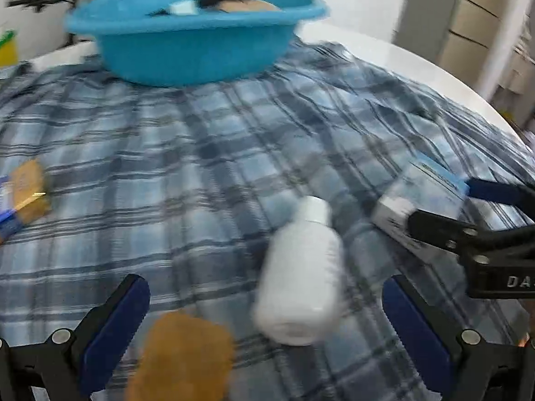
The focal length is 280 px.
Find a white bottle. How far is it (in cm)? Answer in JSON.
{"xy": [303, 280], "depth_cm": 11.7}
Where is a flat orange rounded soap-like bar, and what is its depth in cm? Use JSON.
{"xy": [180, 371], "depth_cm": 11.2}
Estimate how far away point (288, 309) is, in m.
0.108
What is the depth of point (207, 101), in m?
0.277
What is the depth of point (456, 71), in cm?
140.2
